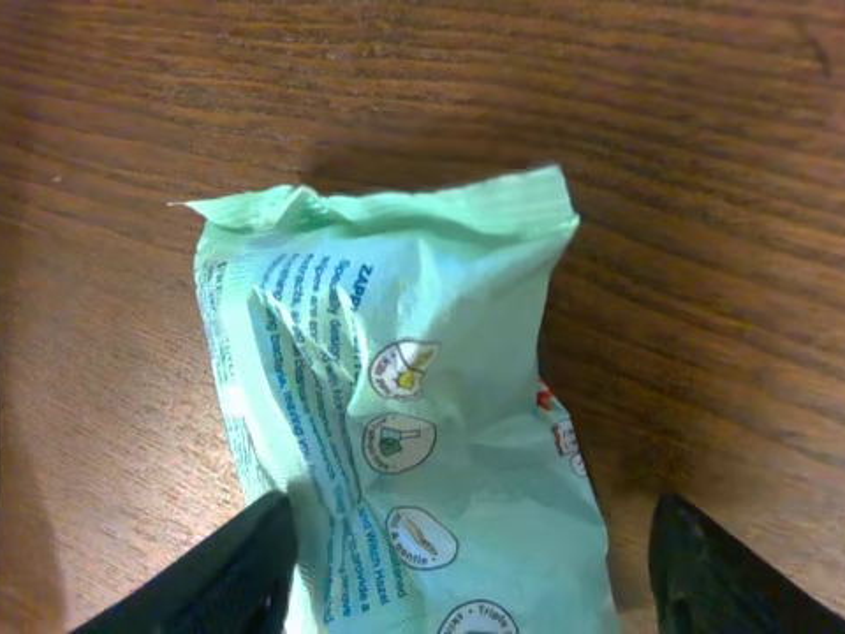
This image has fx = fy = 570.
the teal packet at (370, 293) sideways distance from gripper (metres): left by 0.012
